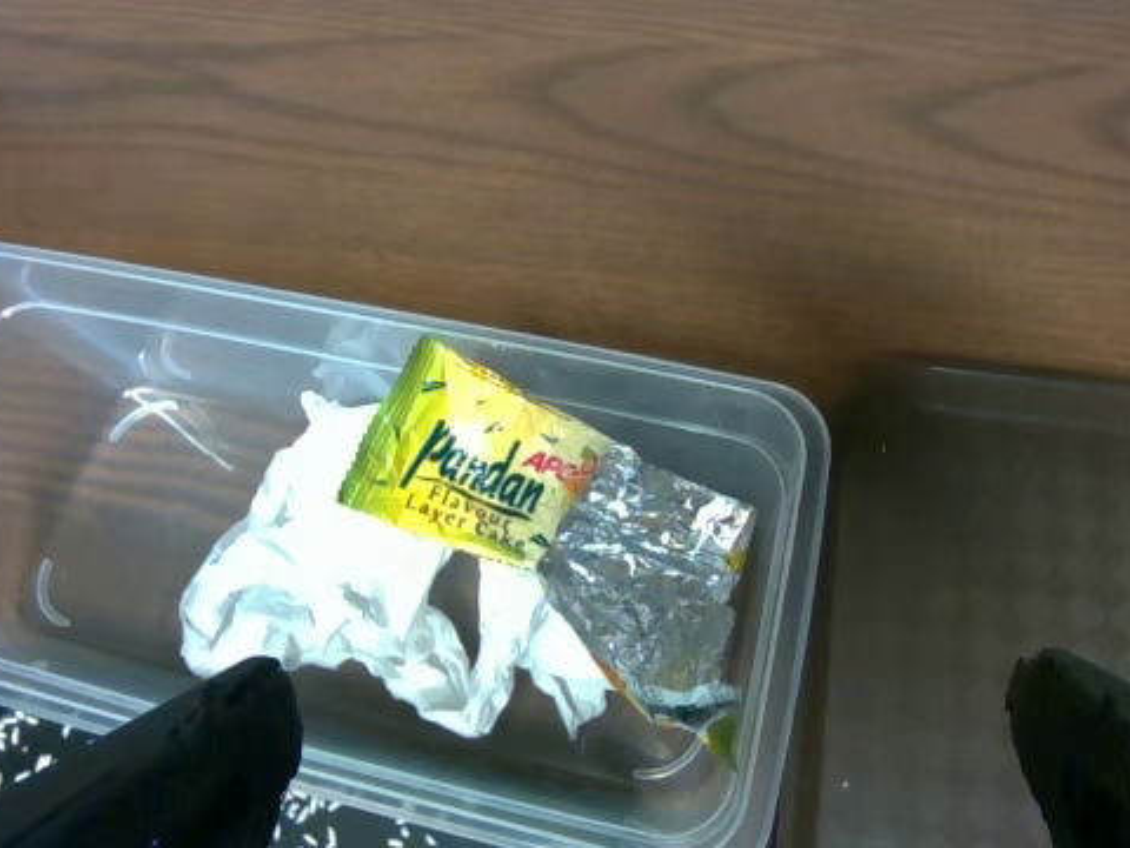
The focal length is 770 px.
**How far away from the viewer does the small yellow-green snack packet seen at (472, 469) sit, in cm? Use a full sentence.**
The camera is separated from the small yellow-green snack packet seen at (472, 469) by 24.1 cm.

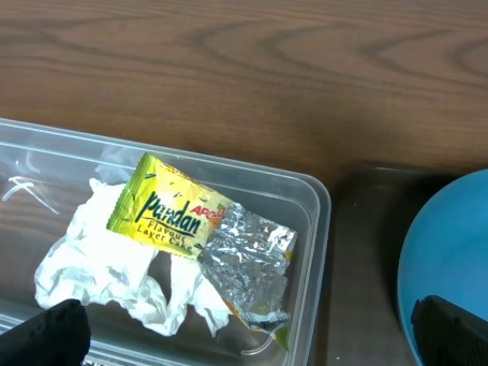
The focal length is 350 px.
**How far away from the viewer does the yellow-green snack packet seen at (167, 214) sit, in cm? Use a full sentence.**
The camera is separated from the yellow-green snack packet seen at (167, 214) by 24.1 cm.

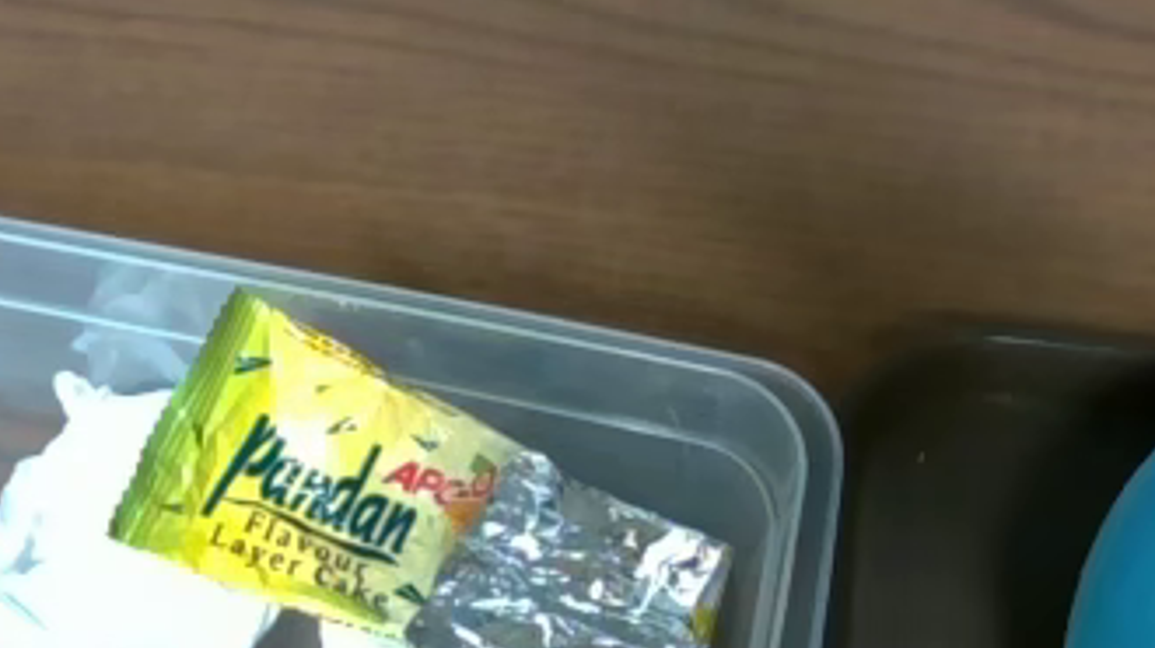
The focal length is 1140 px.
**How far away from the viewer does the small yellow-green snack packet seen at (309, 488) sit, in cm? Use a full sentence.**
The camera is separated from the small yellow-green snack packet seen at (309, 488) by 24.1 cm.

